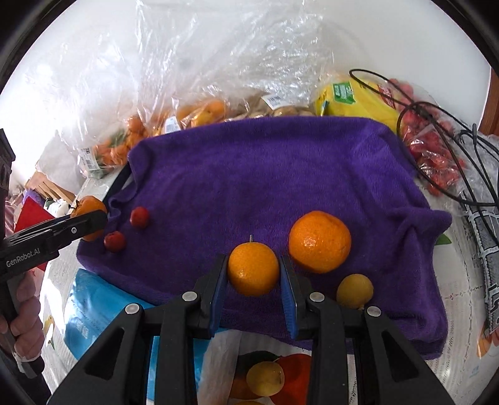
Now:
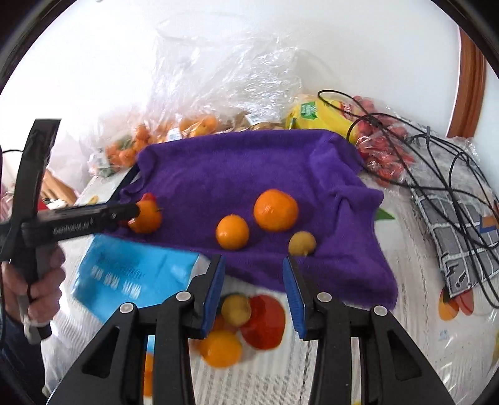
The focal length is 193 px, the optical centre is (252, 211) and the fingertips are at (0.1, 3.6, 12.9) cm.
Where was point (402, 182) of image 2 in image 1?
[459, 195]
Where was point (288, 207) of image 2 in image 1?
[339, 241]
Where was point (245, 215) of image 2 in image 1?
[271, 239]
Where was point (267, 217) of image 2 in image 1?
[309, 254]
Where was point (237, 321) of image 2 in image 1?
[268, 393]
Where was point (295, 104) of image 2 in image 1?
[326, 83]
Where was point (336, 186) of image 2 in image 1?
[400, 207]
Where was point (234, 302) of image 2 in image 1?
[264, 376]
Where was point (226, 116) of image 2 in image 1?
[237, 99]
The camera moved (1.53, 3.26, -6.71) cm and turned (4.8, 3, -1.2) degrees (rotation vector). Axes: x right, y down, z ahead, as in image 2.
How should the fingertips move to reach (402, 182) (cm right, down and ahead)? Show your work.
Same point in image 1: (459, 195)
Lens distortion: too large to triangulate
Depth ~ 18.3 cm
Right of the camera ~ 18.5 cm
Down from the camera ~ -3.6 cm
Offset = (right, down, depth) - fingertips = (18.5, -3.6, 18.3) - (0.1, 3.6, 12.9) = (18.4, -7.2, 5.4) cm
Is that point where the fingertips would close? no
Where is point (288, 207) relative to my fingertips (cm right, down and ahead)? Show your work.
Same point in image 1: (339, 241)
Lens distortion: small
With the camera's turn undone = (339, 241) rotated by (-4.8, -3, 1.2) degrees = (328, 259)
Disparity in y = 259 - 207 = 52 px
Pixels from centre = 259 - 211 = 48 px
Depth = (focal length * move down - pixels from centre * move ahead) / disparity = (193 * 3.26 - 48 * (-6.71)) / 52 = (629.18 - (-322.08)) / 52 = 951.26 / 52 = 18.3 cm
Right of the camera = (x - centre x) * depth / focal length = (288 - 252) * 18.3 / 193 = 3.4 cm
Down from the camera = (y - centre y) * depth / focal length = (207 - 211) * 18.3 / 193 = -0.4 cm
Offset = (right, down, depth) - fingertips = (3.4, -0.4, 18.3) - (0.1, 3.6, 12.9) = (3.3, -4.0, 5.4) cm
Is that point where the fingertips would close? no
